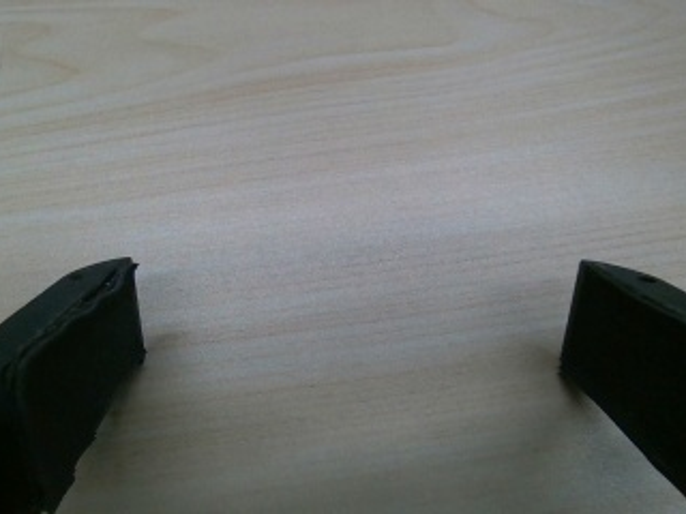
**Could you tell me how far apart point (187,135) and point (234,378) really are?**
2.7 in

**Camera distance of point (472,320)?**
4.1 in

**What's the distance from my viewpoint to point (187,135)?**
4.9 in

